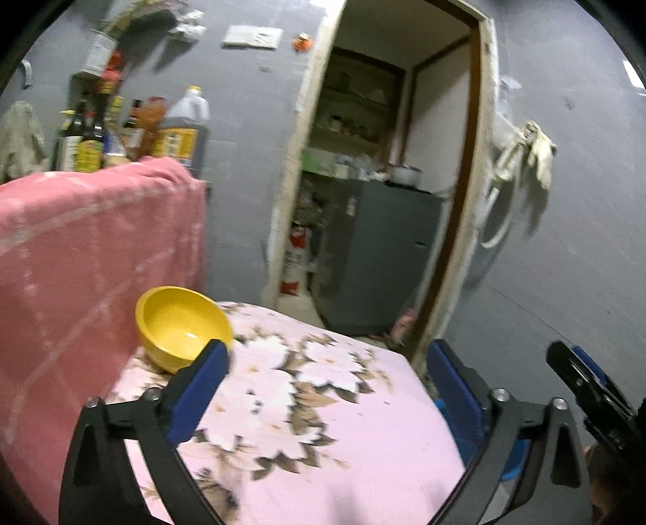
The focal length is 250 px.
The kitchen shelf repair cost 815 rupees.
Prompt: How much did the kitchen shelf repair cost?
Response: 815 rupees

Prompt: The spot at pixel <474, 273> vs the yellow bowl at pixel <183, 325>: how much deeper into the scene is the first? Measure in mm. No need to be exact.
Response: 575

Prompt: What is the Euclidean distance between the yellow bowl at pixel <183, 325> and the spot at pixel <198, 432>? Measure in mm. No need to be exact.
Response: 180

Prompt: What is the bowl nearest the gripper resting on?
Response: A pink cloth with a floral print

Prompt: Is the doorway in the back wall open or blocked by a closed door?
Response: The doorway is open, and the room beyond it can be seen.

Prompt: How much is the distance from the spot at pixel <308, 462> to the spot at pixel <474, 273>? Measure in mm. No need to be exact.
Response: 972

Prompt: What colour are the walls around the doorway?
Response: Grey

